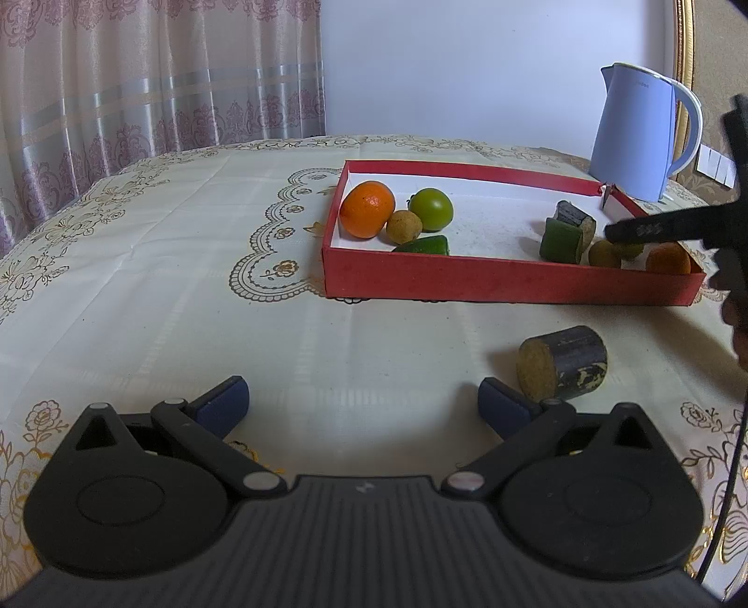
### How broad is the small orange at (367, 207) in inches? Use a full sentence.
The true width of the small orange at (367, 207) is 1.3 in.

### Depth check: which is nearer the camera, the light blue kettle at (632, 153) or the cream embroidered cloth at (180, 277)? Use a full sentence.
Of the light blue kettle at (632, 153) and the cream embroidered cloth at (180, 277), the lower depth value goes to the cream embroidered cloth.

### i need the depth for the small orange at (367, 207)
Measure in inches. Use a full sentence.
The estimated depth of the small orange at (367, 207) from the camera is 9.6 in.

